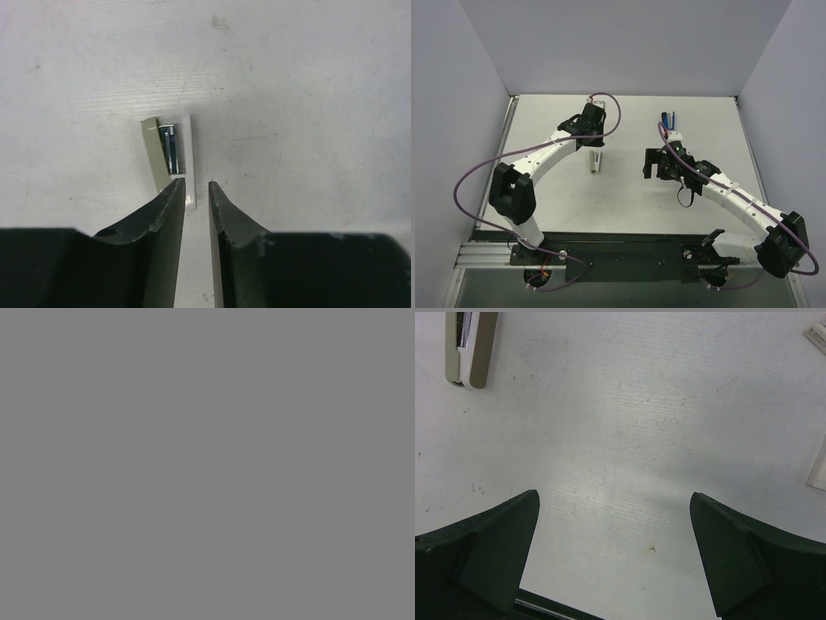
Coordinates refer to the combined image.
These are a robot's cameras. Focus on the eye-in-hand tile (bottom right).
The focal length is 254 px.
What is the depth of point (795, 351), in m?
0.236
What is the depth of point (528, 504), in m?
0.131
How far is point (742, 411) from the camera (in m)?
0.251
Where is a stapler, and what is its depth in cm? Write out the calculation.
Position in the image: (469, 347)
Edge pixels: (444, 350), (491, 350)
Apparent size = 491 − 444 = 47 px
True size ≈ 5.2 cm
Distance = focal length × true size / apparent size = 254 × 5.2 / 47 = 28.1 cm
